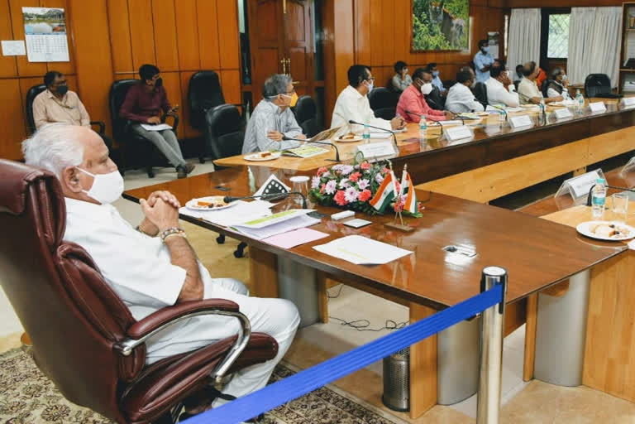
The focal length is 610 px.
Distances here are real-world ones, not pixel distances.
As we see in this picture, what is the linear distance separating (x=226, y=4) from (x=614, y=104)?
4.87 metres

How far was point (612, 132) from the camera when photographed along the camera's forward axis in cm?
631

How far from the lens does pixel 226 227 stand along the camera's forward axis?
2340 millimetres

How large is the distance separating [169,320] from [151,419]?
27cm

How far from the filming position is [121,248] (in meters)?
1.59

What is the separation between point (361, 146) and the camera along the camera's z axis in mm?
3799

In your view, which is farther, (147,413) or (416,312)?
(416,312)

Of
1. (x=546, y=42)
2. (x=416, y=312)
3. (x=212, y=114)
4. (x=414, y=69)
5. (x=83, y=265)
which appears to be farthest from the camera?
(x=546, y=42)

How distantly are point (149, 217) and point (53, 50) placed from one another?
17.6 ft

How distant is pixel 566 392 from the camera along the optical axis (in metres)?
2.42

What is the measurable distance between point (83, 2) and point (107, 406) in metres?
6.07

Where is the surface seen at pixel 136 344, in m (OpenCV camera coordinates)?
(-0.45, 0.33, 1.52)

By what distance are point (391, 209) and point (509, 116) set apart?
391 cm

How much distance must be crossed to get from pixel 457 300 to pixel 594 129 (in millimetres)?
5051

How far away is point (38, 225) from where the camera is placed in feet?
4.54

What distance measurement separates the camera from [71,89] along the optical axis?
6664mm

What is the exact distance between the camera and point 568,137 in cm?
560

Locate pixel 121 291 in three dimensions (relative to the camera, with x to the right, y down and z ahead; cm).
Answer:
(-52, 21, 162)

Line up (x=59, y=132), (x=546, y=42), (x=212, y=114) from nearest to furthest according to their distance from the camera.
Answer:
1. (x=59, y=132)
2. (x=212, y=114)
3. (x=546, y=42)

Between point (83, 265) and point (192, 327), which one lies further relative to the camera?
point (192, 327)

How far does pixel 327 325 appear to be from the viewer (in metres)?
3.11

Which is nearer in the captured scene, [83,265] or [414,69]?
[83,265]

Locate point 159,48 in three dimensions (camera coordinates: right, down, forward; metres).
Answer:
(-1.89, -1.95, 7.27)
